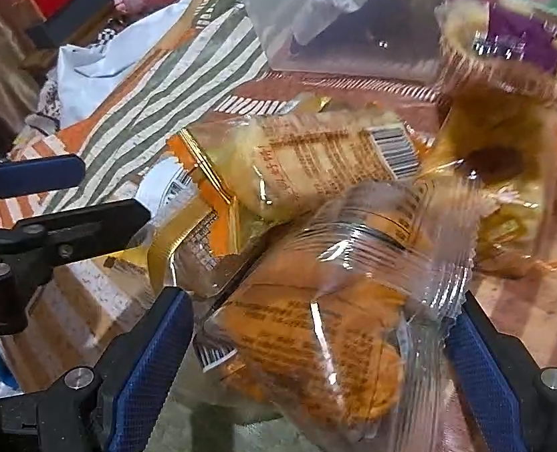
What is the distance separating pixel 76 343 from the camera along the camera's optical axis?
0.168 m

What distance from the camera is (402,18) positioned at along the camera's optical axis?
0.592ft

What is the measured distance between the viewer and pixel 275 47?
0.801 feet

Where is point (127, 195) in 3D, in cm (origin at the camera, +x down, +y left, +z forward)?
(-1.6, 8.6, 22.4)

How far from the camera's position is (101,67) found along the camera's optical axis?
0.713 m

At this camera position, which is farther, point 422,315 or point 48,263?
point 48,263

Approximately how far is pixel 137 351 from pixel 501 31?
4.51 inches

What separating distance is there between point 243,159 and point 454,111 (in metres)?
0.084

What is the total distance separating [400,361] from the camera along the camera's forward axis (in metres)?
0.086

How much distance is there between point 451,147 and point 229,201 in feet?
0.250

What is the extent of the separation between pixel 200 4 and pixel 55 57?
2.434ft

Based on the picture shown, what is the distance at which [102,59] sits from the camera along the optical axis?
72.9 centimetres

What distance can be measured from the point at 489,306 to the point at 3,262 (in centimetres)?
15.4

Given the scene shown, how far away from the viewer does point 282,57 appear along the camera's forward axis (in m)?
0.250

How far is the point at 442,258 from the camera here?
95 millimetres

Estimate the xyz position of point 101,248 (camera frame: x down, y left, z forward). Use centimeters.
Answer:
(0.9, 6.5, 14.1)

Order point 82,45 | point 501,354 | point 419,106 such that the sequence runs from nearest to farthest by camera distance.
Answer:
point 501,354 < point 419,106 < point 82,45

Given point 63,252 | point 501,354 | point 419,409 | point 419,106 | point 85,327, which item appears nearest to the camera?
point 501,354

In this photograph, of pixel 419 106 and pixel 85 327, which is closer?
pixel 85 327

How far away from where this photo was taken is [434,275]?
0.092 metres

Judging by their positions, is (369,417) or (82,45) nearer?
(369,417)

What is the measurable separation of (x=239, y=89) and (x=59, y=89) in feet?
1.919

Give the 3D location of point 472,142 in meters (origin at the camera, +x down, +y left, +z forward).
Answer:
(-0.028, -0.066, 0.127)
